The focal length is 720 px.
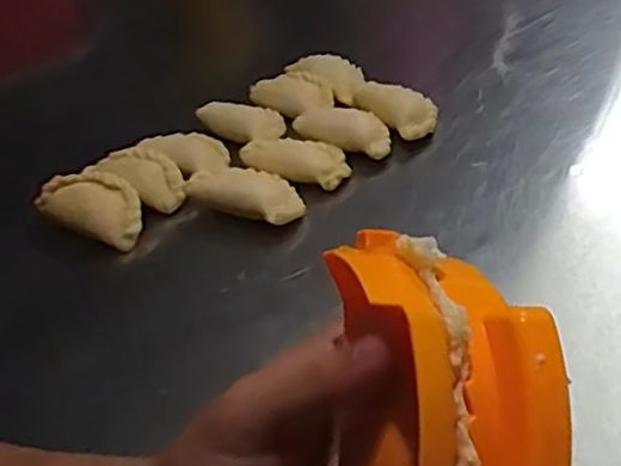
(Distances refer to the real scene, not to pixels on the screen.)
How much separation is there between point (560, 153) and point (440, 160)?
91mm

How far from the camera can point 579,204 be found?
45.6 centimetres

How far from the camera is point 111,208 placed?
55.1cm

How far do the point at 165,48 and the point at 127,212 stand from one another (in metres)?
0.776

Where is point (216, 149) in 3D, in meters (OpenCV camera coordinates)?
(-0.070, -0.068, 0.605)

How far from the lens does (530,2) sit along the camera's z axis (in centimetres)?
69.8

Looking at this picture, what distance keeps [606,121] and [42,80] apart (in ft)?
3.422

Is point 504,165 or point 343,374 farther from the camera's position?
point 504,165

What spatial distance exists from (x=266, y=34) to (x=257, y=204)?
0.798 metres

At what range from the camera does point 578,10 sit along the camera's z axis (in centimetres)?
66.3

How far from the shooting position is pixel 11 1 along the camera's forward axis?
1222 mm

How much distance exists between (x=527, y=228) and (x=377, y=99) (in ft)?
0.612

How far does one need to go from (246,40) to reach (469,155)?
79.5cm

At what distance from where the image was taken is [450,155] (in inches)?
21.10

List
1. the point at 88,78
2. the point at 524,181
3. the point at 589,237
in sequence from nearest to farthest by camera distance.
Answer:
the point at 589,237, the point at 524,181, the point at 88,78

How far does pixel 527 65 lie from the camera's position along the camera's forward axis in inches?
24.03

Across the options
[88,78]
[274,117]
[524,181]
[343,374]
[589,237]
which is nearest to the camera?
[343,374]

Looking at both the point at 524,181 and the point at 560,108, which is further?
the point at 560,108

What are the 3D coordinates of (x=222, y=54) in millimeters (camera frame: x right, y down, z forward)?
(-139, -304, 1263)

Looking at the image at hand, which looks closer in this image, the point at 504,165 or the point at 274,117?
the point at 504,165

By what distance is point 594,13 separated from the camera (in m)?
0.650

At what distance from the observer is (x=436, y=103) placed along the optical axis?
0.589 metres

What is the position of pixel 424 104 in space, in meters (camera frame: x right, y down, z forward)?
(0.093, -0.104, 0.571)
